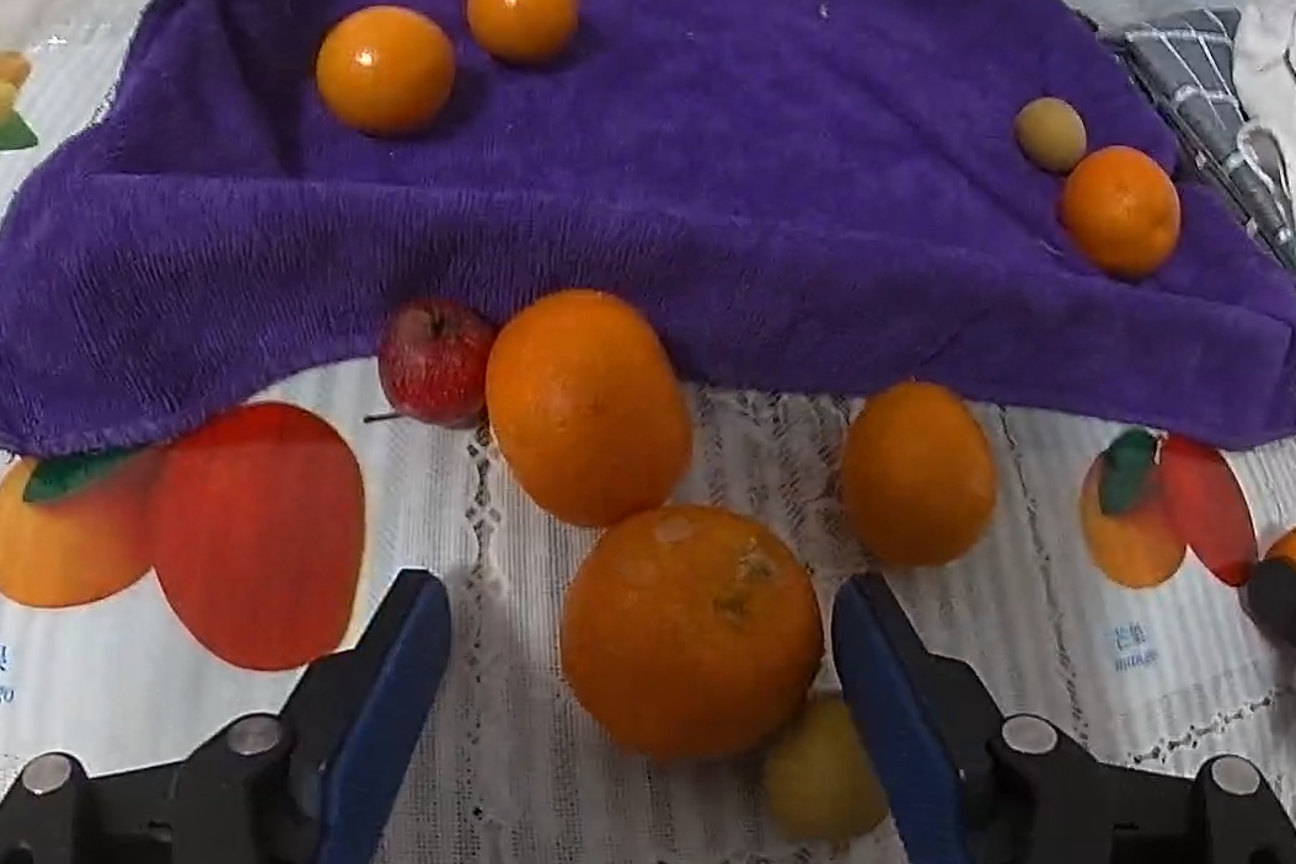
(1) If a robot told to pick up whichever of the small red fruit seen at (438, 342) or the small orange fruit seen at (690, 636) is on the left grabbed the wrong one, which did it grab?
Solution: the small orange fruit
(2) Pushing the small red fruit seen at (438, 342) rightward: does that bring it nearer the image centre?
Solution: yes
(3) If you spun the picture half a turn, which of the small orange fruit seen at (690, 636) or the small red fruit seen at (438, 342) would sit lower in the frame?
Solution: the small red fruit
